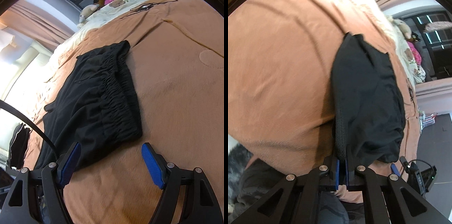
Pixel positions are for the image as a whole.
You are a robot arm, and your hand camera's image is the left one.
* **camera distance the spot at pixel column 110, row 52 minus the orange-brown bed cover located at column 189, row 86 (cm):** 10.9
* **distance from the spot at pixel column 53, row 45 to the orange-brown bed cover located at column 189, row 86 (cm):** 192.9
* **closer to viewer the spot at pixel column 53, row 45 vs the spot at pixel column 184, row 100:** spot at pixel column 184, row 100
